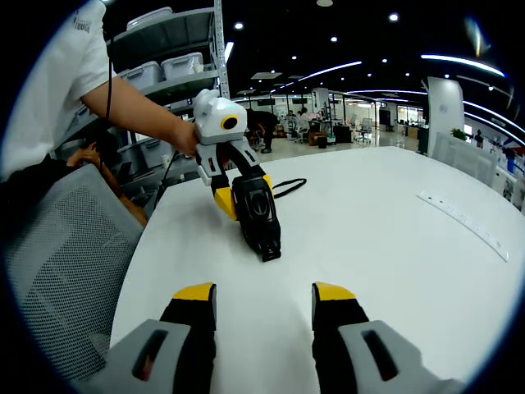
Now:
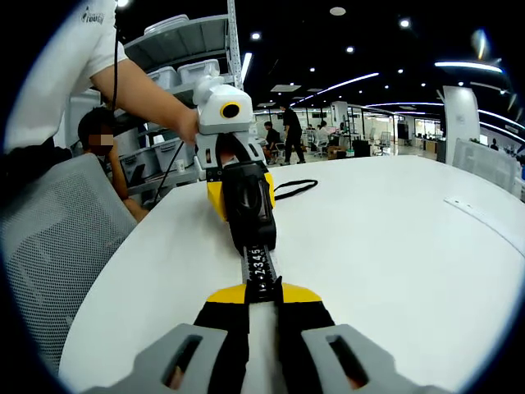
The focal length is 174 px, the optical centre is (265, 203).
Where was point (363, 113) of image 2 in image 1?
[345, 99]
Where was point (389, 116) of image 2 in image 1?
[371, 103]
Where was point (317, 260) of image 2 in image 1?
[312, 252]
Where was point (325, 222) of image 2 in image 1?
[315, 219]
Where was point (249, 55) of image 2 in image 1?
[231, 44]
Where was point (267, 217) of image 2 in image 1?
[272, 220]
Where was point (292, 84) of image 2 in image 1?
[273, 71]
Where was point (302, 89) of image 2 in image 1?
[283, 76]
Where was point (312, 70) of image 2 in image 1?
[293, 58]
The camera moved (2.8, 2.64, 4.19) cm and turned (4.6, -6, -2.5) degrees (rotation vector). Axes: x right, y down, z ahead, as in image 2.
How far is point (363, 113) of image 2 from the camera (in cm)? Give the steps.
Same point in image 1: (345, 99)
Lens distortion: too large to triangulate
Estimated depth: about 480.1 cm
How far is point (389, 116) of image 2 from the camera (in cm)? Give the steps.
Same point in image 1: (371, 103)
Lens distortion: too large to triangulate
Estimated depth: about 457.5 cm
